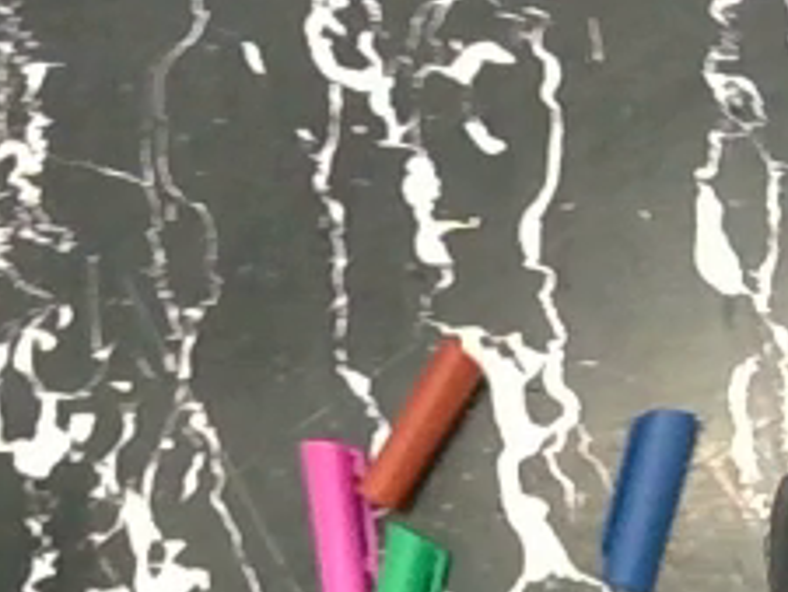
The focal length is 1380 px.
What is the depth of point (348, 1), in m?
0.361
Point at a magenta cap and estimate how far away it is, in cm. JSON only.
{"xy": [330, 464], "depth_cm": 32.8}
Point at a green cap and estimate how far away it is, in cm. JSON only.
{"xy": [415, 569], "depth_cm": 31.8}
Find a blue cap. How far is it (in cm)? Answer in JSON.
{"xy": [663, 432], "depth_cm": 30.6}
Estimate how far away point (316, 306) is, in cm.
34.8
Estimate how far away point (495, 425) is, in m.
0.329
